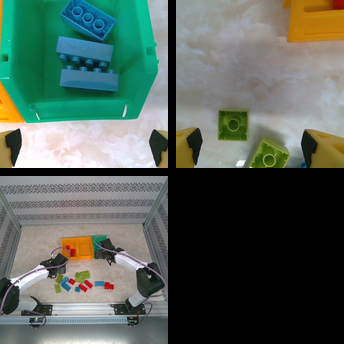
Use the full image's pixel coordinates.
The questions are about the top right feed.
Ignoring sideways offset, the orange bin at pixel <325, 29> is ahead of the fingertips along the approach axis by 7.7 cm.
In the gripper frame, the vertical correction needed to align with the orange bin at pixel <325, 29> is 6.2 cm up.
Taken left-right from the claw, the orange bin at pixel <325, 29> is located 7.4 cm to the right.
